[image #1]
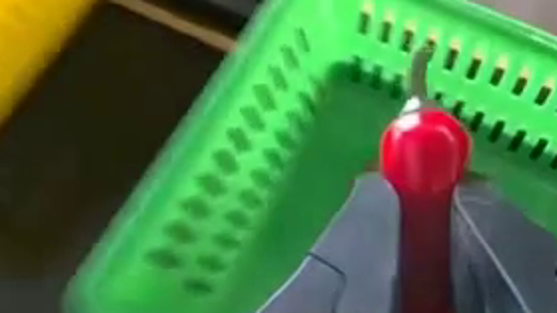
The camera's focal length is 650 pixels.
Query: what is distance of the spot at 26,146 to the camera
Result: Roughly 0.225 m.
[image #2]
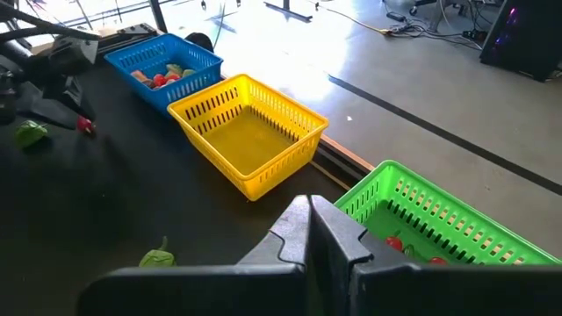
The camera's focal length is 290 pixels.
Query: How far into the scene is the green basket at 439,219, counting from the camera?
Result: Roughly 0.236 m.
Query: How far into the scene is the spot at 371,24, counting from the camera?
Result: Roughly 2.815 m.
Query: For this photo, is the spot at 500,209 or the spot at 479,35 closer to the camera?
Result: The spot at 500,209.
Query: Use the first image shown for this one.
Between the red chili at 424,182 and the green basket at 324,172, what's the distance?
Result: Roughly 0.112 m.
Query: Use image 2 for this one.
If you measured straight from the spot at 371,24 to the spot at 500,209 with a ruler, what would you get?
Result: Roughly 2.193 m.
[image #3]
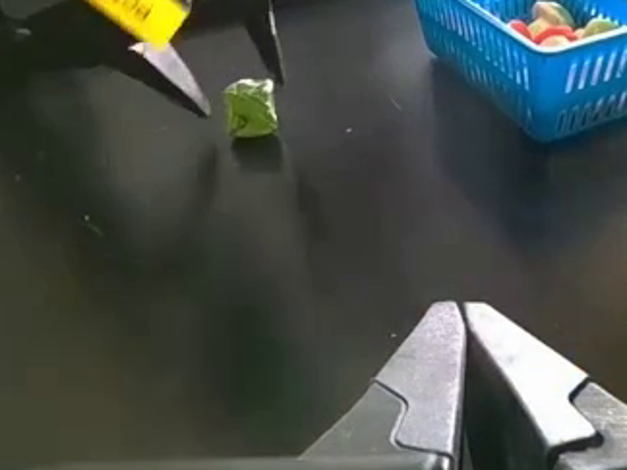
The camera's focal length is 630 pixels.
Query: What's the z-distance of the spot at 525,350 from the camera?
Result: Roughly 0.080 m.
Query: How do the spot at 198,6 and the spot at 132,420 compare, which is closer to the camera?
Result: The spot at 132,420.
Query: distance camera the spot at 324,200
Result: Roughly 0.290 m.
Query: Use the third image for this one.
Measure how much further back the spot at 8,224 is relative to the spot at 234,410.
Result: Roughly 0.103 m.
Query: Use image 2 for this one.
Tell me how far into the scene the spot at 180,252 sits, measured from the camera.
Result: Roughly 0.260 m.
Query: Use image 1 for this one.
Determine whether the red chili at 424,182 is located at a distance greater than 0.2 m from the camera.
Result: No.
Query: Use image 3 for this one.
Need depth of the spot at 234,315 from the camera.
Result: Roughly 0.244 m.
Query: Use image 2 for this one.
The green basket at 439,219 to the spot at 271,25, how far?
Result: Roughly 2.997 m.
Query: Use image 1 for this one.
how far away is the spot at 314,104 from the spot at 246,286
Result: Roughly 0.060 m.
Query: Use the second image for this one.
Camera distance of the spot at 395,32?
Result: Roughly 2.646 m.
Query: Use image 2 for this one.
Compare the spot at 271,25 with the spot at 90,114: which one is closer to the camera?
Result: The spot at 90,114.
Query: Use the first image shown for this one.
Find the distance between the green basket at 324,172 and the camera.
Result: Roughly 0.209 m.
